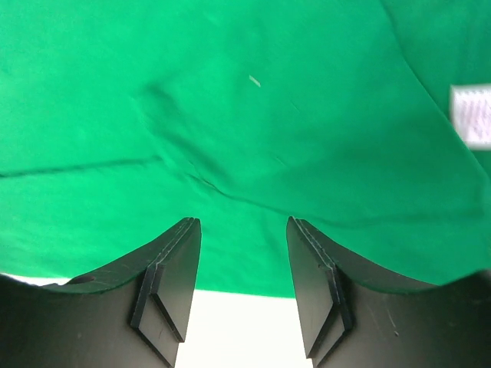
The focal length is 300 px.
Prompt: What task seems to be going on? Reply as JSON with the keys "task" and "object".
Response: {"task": "handling or folding cloth", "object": "green cloth"}

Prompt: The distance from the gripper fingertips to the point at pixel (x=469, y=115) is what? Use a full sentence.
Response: The gap between the jaw tips and the point at pixel (x=469, y=115) is about 14.2 cm.

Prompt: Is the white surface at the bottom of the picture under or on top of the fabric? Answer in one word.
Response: Under

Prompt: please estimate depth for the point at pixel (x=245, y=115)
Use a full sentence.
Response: The point at pixel (x=245, y=115) has a depth from the camera of 20.6 cm.

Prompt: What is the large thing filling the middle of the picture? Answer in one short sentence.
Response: It is a piece of green fabric with some creases in it.

